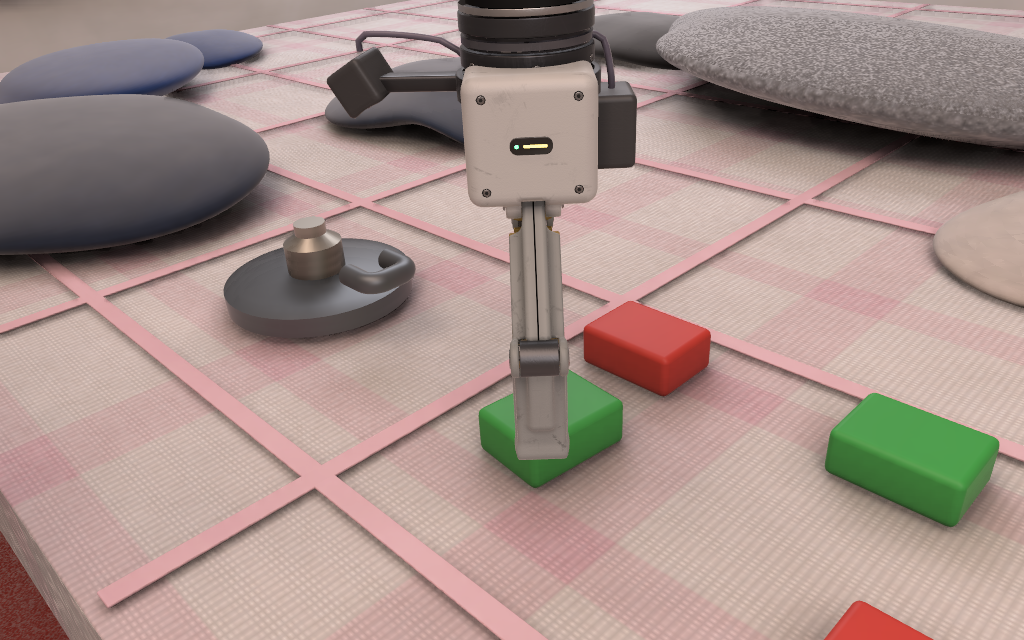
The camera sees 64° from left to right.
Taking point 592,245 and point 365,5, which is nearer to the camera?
point 592,245

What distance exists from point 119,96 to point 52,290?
0.468 meters

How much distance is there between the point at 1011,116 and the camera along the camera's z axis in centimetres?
90.3

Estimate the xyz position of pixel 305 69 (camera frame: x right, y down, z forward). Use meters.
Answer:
(-0.424, -0.515, 1.679)

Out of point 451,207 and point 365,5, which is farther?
point 365,5

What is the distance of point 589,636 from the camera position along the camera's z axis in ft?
1.366

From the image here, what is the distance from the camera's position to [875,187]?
942 mm

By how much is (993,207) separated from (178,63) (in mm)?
1289

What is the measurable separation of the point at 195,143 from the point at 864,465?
0.816 m

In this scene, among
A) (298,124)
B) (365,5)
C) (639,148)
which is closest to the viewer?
(639,148)

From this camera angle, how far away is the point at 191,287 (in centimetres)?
80.0

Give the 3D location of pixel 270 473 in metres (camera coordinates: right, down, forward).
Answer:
(-0.161, 0.102, 0.543)

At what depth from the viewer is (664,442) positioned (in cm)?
55.1

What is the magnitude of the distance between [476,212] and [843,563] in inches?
23.35

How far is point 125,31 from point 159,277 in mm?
1830

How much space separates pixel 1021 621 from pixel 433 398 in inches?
15.13

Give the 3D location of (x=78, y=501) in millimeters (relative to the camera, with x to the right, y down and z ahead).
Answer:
(-280, 117, 528)

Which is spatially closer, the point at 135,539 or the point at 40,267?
the point at 135,539

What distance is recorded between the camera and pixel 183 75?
141.5 centimetres

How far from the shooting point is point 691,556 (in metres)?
0.460

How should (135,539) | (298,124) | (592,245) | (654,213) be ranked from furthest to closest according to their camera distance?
(298,124), (654,213), (592,245), (135,539)

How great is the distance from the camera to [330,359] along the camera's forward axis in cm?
66.8

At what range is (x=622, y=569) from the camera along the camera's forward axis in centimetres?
45.5
